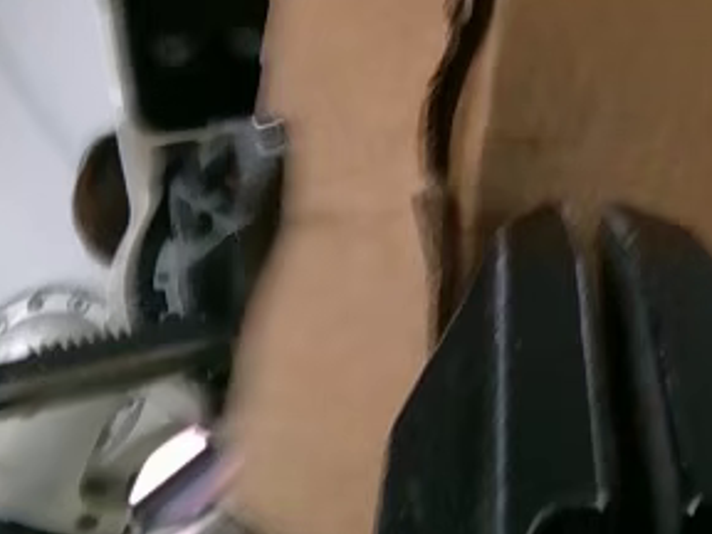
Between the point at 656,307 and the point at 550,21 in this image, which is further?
the point at 550,21

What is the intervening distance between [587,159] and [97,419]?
20.6 centimetres

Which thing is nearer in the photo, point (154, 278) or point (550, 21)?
point (550, 21)

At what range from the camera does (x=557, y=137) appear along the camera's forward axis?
0.336ft

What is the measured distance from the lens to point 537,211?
92 mm

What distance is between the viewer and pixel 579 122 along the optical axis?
0.10 metres

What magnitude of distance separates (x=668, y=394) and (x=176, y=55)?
185 millimetres

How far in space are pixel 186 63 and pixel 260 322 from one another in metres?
0.09

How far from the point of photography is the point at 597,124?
10.4cm

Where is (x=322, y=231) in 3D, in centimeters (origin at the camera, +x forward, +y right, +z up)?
(13.3, -0.4, 0.5)

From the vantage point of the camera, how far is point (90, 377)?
0.640 ft

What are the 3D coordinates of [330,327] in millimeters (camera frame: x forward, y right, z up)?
(128, -3, -8)

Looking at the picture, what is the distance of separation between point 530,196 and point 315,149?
4.8cm

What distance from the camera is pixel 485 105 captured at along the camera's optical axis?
9.9 centimetres

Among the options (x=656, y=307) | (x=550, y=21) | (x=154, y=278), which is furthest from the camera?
(x=154, y=278)

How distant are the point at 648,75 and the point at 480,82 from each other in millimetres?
22

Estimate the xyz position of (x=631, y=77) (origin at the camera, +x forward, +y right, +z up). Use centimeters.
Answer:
(10.7, 3.2, 2.2)

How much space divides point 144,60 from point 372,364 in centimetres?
13.7

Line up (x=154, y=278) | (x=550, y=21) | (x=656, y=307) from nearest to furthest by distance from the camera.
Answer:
(x=656, y=307) < (x=550, y=21) < (x=154, y=278)

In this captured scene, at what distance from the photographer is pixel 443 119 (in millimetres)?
104

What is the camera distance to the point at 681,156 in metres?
0.11

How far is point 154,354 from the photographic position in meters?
0.20
